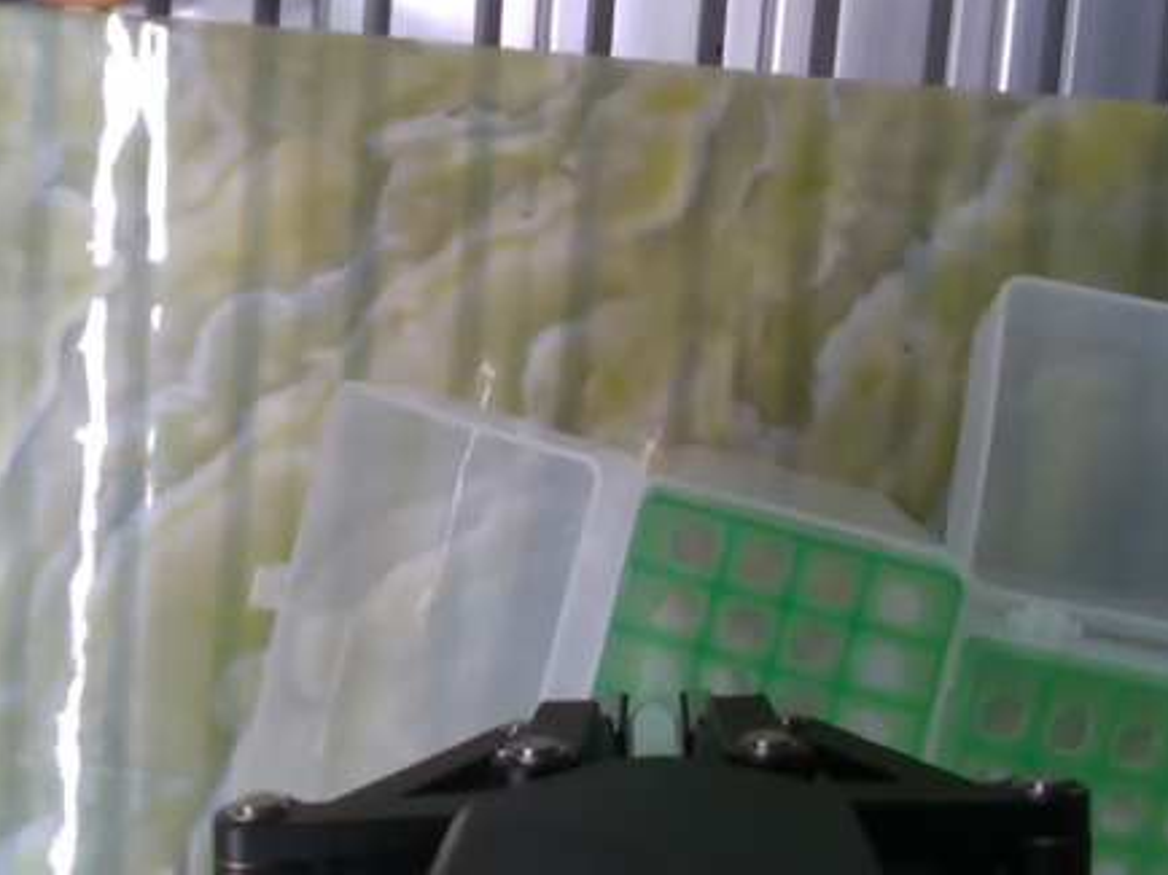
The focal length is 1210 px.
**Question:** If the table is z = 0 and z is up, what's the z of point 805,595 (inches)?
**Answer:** It's 5.3 inches up.

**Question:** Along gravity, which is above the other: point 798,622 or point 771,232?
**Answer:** It's point 798,622.

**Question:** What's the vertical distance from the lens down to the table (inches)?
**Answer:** The camera is at 17.1 inches.

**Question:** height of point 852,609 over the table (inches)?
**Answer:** It's 5.3 inches up.

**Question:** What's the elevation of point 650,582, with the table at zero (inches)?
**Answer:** Its height is 5.3 inches.

